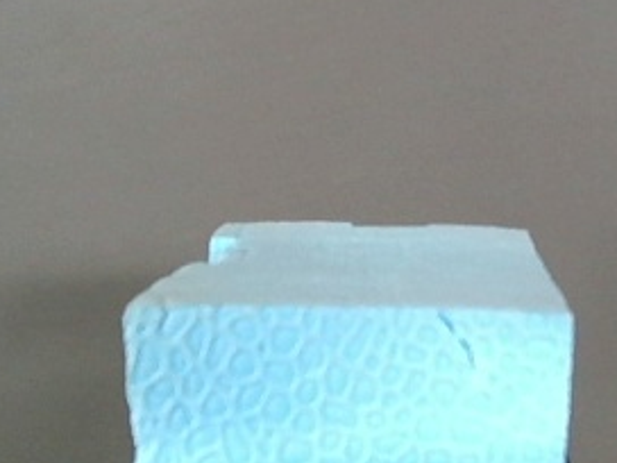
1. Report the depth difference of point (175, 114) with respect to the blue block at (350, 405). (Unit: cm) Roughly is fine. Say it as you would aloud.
twenty-seven centimetres
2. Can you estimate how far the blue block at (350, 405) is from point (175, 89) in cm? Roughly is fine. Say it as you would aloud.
twenty-eight centimetres
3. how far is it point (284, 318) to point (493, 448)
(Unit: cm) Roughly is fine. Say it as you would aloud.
three centimetres
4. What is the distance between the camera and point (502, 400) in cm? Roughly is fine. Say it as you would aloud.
twelve centimetres
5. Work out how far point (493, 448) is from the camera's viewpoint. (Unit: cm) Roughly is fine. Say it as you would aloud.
thirteen centimetres
